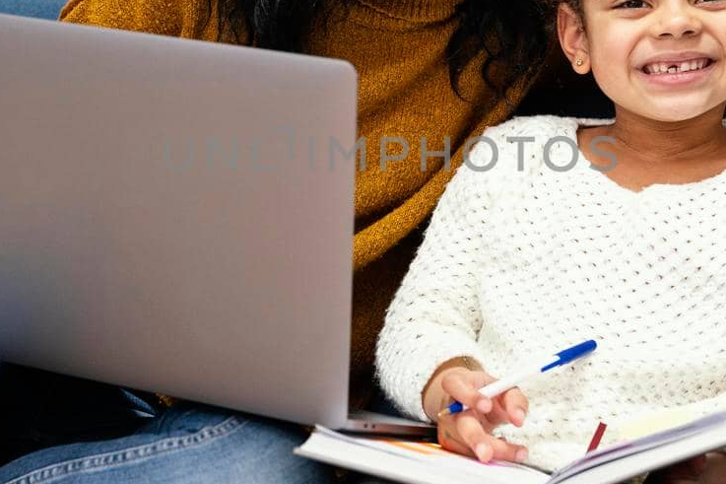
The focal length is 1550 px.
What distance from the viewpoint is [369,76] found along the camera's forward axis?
1.50 metres

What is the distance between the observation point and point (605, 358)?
1326 mm

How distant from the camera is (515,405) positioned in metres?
1.21

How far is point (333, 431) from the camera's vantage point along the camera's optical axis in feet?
3.91

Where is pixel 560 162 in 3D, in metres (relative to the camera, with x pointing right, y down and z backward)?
(0.18, -0.07, -1.44)

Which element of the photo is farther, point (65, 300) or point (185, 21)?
point (185, 21)

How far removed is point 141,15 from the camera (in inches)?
58.5

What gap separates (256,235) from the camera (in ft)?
3.70

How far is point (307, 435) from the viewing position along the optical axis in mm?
1328

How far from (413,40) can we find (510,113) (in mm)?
123

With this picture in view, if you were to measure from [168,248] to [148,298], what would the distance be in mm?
51

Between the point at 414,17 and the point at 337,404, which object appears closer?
the point at 337,404

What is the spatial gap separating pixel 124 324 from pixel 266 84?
25 cm

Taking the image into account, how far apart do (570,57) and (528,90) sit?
0.10 metres

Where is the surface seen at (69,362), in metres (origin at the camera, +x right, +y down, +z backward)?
(-0.24, 0.10, -1.27)

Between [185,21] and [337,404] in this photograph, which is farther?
[185,21]

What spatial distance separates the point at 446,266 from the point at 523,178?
11cm

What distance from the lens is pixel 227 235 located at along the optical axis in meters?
1.14

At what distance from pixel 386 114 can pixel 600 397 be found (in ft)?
1.17

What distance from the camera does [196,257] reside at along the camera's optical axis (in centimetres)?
116

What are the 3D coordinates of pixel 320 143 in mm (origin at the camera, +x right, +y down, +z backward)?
(-29, -69, -1077)
